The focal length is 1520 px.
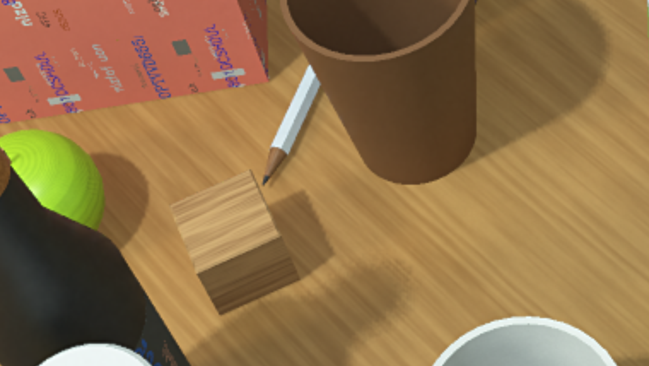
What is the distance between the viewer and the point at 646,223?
68.7cm

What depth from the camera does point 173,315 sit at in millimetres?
713

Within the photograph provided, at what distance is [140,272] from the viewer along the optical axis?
730 millimetres

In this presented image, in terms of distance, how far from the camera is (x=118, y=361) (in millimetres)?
524

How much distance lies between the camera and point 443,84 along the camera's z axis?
0.659 m

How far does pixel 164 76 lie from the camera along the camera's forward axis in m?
0.771
